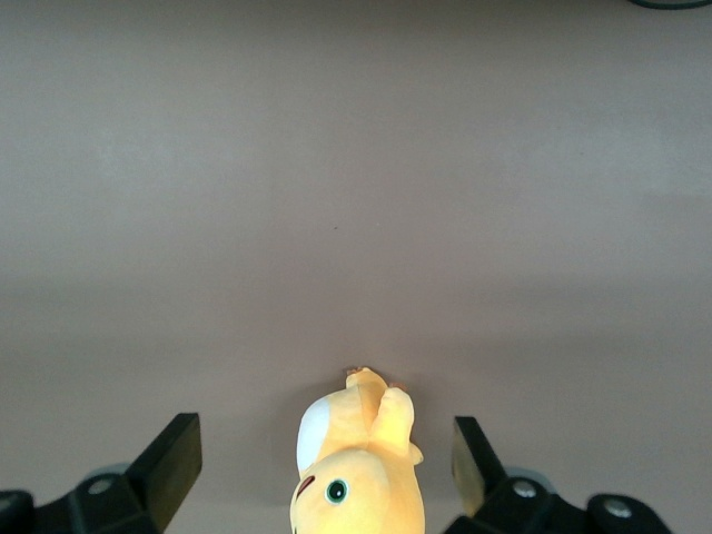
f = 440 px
Give the depth of the spot at (x=530, y=359) relative to the camera. Measure in inches. Number only. 21.7
Compute the depth of the plush toy at (x=356, y=468) in camera coordinates. Measure in inches. Number only. 17.3
The spot at (x=172, y=375) — depth? Measure in inches. Number only. 22.0
Judge whether the spot at (x=477, y=515) lies more than 1.7 inches away from the camera. (yes/no) yes
Distance of the spot at (x=228, y=162) from the lens? Measure in inches. Number only. 20.6
